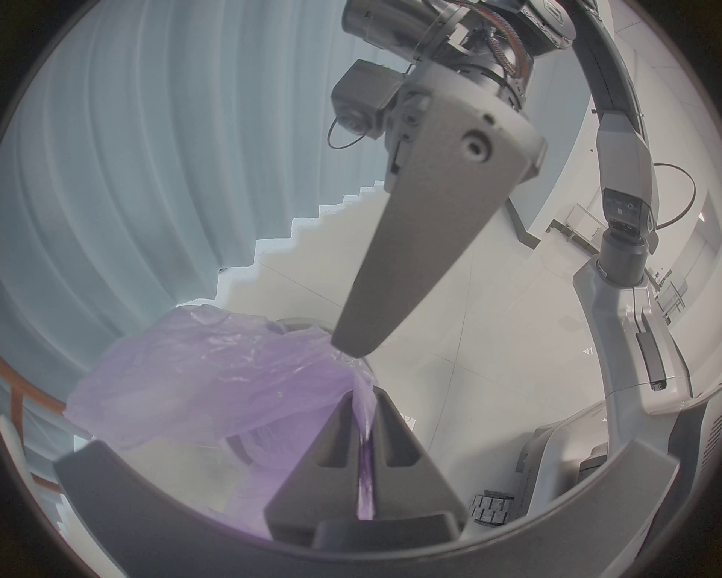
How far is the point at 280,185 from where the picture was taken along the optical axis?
1.926 feet

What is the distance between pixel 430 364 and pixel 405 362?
7.2 cm

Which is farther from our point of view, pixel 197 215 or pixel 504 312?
pixel 504 312

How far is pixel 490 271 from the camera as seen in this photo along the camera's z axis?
2.762 ft

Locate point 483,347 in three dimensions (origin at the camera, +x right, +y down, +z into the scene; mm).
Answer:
(406, 193, 567)

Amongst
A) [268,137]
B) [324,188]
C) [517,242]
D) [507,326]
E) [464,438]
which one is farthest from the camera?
[517,242]

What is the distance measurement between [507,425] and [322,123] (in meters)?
1.189

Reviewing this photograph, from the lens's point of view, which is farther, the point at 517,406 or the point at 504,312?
the point at 504,312

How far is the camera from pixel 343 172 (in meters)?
0.898

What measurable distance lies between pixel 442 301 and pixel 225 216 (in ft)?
2.493

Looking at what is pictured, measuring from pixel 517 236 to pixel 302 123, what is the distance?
60.28 inches

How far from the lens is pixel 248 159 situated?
0.494 m

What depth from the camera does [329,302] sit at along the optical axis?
612 mm

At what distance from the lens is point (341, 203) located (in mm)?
1060

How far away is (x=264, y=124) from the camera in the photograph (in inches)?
16.98

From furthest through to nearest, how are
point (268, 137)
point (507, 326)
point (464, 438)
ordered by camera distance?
point (507, 326), point (268, 137), point (464, 438)

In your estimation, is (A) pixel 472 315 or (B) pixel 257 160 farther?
(A) pixel 472 315

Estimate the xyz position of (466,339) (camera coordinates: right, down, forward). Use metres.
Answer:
(0.345, 0.164, 0.581)

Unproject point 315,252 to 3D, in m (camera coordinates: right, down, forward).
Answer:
(-0.183, -0.145, 0.757)

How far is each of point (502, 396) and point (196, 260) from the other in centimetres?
95.9

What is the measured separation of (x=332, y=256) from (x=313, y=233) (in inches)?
7.06

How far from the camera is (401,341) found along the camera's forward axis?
1.821 feet

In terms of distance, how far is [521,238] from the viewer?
1.138 meters
